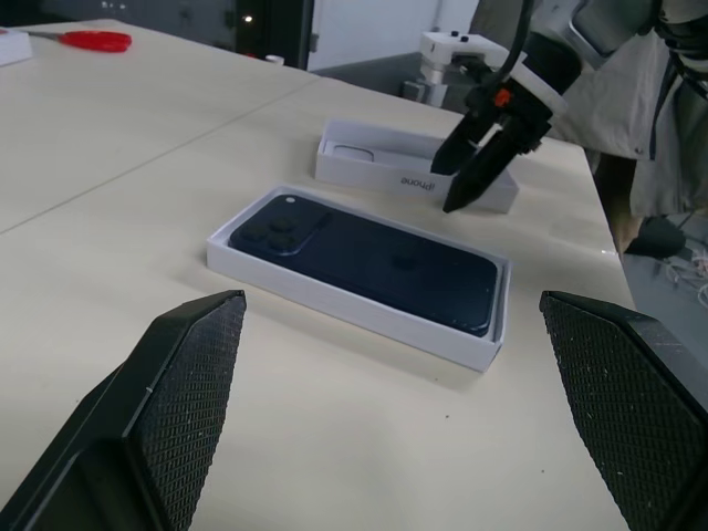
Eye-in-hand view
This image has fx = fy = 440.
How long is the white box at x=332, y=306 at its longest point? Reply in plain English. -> Approximately 16.7 cm.
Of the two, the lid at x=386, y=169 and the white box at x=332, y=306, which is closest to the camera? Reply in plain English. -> The nearer one is the white box.
